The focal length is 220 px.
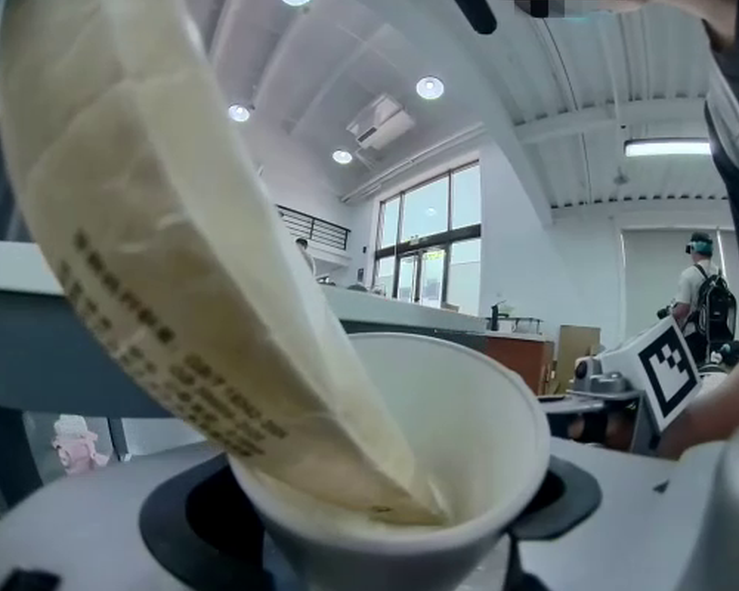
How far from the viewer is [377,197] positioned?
6768 millimetres

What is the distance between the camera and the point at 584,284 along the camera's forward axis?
102.54 inches

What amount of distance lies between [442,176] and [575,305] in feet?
14.62

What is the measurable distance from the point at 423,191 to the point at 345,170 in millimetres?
2759

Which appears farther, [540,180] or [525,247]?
[525,247]

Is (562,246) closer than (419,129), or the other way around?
(562,246)

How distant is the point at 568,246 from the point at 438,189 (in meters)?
3.65

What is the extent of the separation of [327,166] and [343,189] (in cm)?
95.3

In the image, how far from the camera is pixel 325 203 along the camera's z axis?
23.204 ft

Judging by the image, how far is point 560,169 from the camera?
2136 millimetres

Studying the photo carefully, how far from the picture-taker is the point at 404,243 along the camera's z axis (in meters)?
6.12

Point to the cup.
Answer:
(481, 442)

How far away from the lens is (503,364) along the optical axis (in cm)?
95.7

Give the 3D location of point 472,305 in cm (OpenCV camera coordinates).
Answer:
(214.9, 17.1, 439.7)

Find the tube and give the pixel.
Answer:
(192,257)

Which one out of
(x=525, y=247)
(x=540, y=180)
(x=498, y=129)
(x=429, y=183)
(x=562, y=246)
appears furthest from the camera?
(x=429, y=183)

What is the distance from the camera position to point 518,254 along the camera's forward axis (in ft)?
11.46

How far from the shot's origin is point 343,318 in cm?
21.8

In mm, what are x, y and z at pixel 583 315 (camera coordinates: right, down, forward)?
(3233, 211, 2558)
